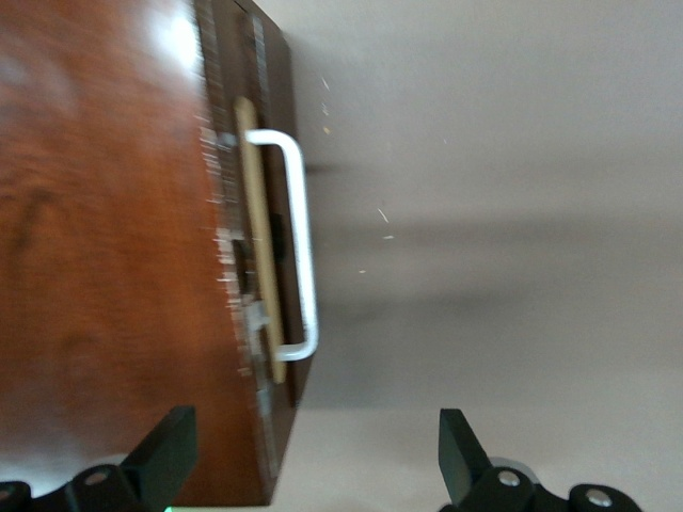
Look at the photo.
Give the depth of the box @ (107, 246) relative to the camera. I need it in inches.
Answer:
9.3 inches.
please estimate depth for the handle @ (301, 240)
I need it in inches.
Answer:
10.9 inches.
Find the depth of the surface at (54, 392). I need it in inches.
Answer:
10.7 inches.
How far is the handle @ (301, 240) from the surface at (16, 152) in inches?
Answer:
6.5 inches.
Need depth of the surface at (227, 265) from the camera. I need it in inches.
Answer:
9.2 inches.
Find the distance between the surface at (630, 337) and the camera. I need it in inches.
Answer:
17.8 inches.
How far would I have to move to get from the surface at (164, 290) to the box @ (107, 246) in a straight line in inches?
Answer:
1.6 inches.
